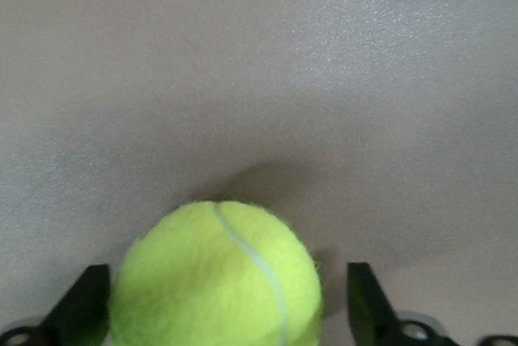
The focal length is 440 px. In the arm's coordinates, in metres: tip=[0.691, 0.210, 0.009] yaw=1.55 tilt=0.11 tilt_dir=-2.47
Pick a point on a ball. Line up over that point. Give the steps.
Ball: at (216, 294)
Where the gripper would land: (229, 274)
Gap right in the picture ≈ 0.002 m
Gap up in the picture ≈ 0.012 m (as if seen from straight overhead; perspective puts the point's pixel below the landing spot)
Picture right, in the arm's axes = (cos(yaw), sin(yaw)) = (cos(1.55), sin(1.55)) = (0.021, 1.000)
Picture up, in the arm's axes = (-sin(yaw), cos(yaw)) = (-1.000, 0.021)
Move = gap right × picture right + gap up × picture up = 0.002 × (0.021, 1.000) + 0.012 × (-1.000, 0.021) = (-0.012, 0.002) m
Target = tip + move = (0.691, 0.210) + (-0.012, 0.002) = (0.679, 0.212) m
Length of the move = √((-0.012)² + 0.002²) = 0.012 m
Lined up before moving (within 0.02 m)? 0.012 < 0.02, so yes
